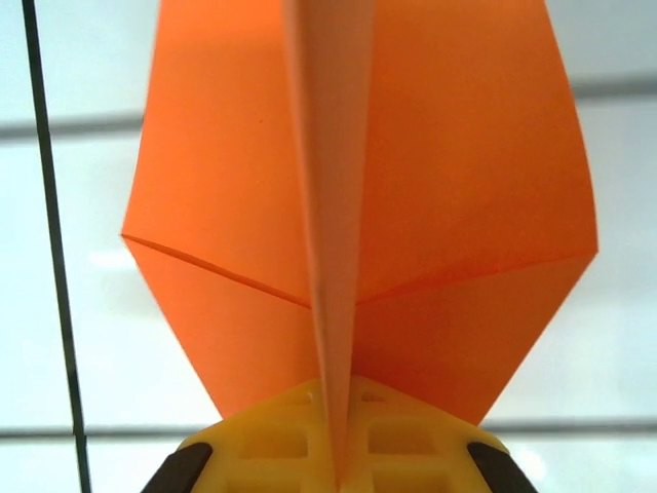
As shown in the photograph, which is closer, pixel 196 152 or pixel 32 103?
pixel 196 152

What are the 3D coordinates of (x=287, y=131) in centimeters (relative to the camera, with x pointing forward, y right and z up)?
(9.3, -0.9, 2.7)

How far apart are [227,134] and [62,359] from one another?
0.099 m

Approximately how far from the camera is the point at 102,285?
0.130 metres

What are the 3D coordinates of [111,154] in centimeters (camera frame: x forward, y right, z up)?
(12.5, -6.7, 3.0)

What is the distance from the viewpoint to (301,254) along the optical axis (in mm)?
95

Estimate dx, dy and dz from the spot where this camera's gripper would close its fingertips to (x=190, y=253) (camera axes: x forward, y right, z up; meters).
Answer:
(0.004, -0.035, 0.034)

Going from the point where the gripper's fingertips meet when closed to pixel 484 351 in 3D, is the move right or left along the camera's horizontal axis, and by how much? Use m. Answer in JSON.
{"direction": "right", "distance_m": 0.032}

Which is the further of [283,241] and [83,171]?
[83,171]

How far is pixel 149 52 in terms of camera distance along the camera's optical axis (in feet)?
0.397

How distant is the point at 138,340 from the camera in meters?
0.131

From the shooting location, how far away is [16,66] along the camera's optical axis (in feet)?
0.408

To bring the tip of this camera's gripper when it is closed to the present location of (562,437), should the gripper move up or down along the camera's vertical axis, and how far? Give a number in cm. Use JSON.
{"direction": "down", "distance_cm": 2.3}

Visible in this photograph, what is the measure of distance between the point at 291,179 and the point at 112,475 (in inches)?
4.75

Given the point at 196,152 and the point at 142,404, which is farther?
the point at 142,404

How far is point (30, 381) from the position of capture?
0.443 feet

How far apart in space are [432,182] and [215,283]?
0.182ft

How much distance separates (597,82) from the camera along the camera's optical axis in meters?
0.114

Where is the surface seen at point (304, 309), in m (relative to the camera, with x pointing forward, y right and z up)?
(0.093, -0.005, -0.013)

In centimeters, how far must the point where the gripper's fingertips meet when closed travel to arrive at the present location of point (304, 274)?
3.0

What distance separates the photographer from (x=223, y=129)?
3.73 inches

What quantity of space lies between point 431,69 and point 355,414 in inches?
2.72

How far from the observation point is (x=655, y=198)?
0.379 feet

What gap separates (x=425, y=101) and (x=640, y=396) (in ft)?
0.369
